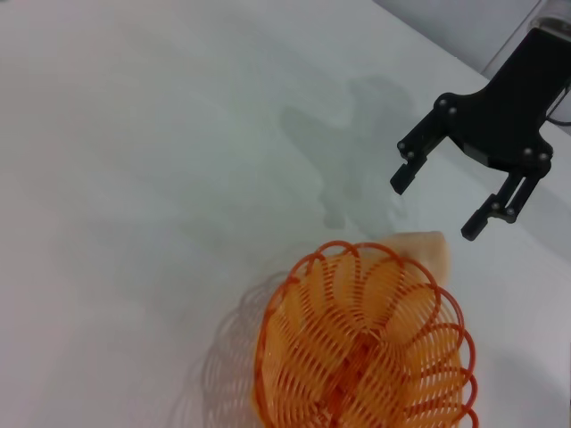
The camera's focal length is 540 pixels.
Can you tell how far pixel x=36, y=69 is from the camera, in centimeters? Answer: 41.2 centimeters or so.
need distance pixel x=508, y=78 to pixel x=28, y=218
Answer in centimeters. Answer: roughly 31.8 centimeters
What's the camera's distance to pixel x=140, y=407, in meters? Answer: About 0.287 meters from the camera.
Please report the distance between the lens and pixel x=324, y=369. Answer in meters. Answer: Somewhere near 0.327 meters.
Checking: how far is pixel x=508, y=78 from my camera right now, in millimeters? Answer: 364 millimeters or so.
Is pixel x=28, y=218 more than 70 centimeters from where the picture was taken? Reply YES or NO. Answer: NO
